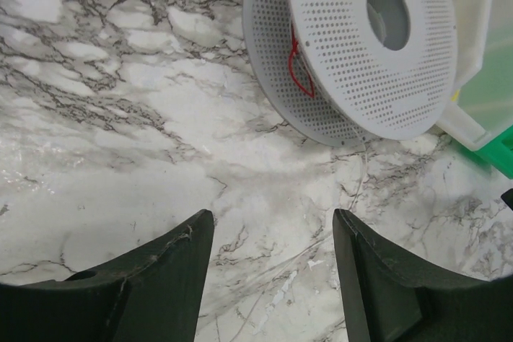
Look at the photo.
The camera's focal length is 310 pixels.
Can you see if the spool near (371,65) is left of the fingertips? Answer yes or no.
No.
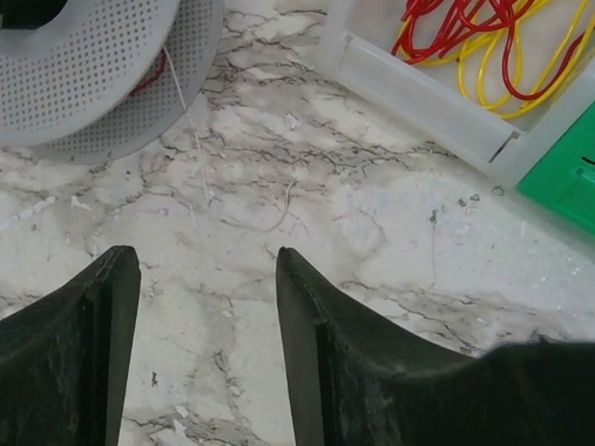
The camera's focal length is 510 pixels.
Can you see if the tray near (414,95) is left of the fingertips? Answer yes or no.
No.
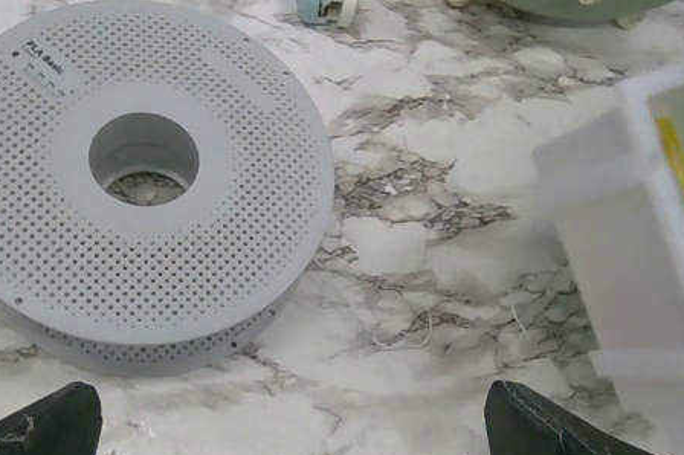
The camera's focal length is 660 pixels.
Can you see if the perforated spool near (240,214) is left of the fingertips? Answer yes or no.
Yes.
